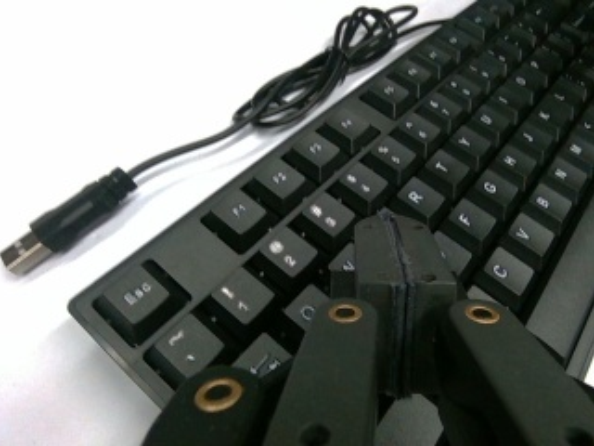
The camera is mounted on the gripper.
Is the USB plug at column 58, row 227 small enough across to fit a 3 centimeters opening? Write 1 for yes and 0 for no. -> 1
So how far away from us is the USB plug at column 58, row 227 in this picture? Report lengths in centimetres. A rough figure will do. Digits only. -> 13
